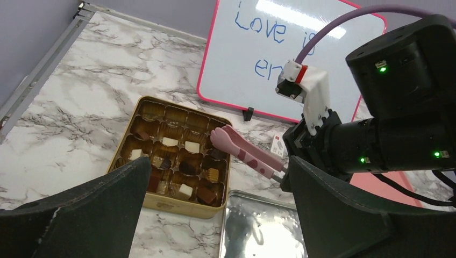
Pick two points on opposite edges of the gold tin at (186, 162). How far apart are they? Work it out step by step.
True size ≈ 18.1 cm
Edges: (120, 143), (229, 175)
Size in the image = sqrt((229 - 120)^2 + (175 - 143)^2) = 114 px
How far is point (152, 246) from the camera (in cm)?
34.2
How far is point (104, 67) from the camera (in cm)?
49.5
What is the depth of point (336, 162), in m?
0.252
